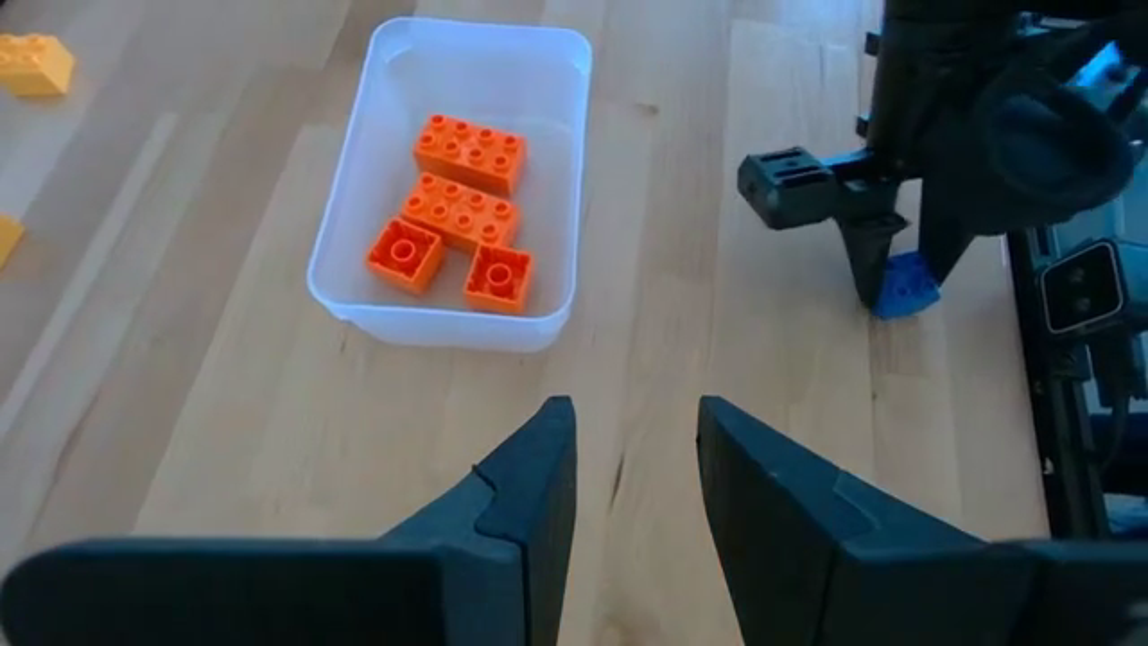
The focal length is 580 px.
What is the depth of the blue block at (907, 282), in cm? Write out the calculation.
True size ≈ 3.1 cm
Edges: (879, 298), (928, 272)
Size in pixels = √((928 − 879)² + (298 − 272)²) = 55 px
Distance = focal length × true size / size in pixels = 580 × 3.1 / 55 = 32.7 cm
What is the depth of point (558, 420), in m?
0.09
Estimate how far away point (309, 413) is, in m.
0.31
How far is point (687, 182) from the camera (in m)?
0.38
